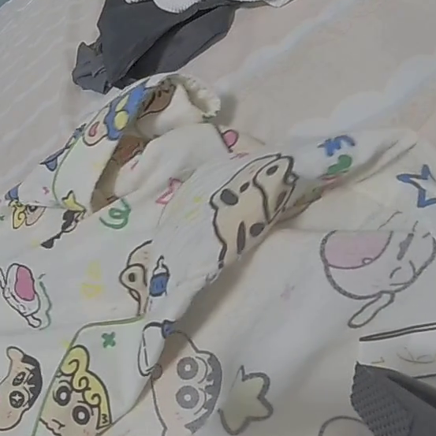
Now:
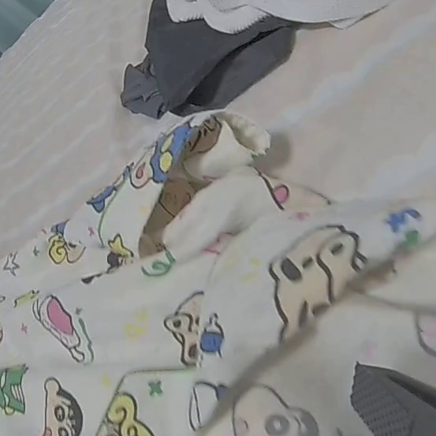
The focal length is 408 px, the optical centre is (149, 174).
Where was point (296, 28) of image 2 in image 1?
[236, 7]
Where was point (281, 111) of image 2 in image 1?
[215, 82]
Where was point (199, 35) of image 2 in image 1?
[147, 14]
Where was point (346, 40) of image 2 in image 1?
[278, 17]
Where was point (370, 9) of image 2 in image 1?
out of view
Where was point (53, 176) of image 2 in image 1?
[8, 151]
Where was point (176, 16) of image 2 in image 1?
out of view
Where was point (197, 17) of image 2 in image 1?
out of view
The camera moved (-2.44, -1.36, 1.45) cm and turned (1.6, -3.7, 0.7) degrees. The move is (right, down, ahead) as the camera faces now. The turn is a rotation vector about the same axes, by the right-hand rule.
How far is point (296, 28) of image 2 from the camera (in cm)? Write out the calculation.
Same point in image 1: (236, 7)
Lens distortion: too large to triangulate
Estimated depth ~ 27.9 cm
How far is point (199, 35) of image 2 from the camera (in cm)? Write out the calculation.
Same point in image 1: (147, 14)
Lens distortion: too large to triangulate
Estimated depth ~ 34.0 cm
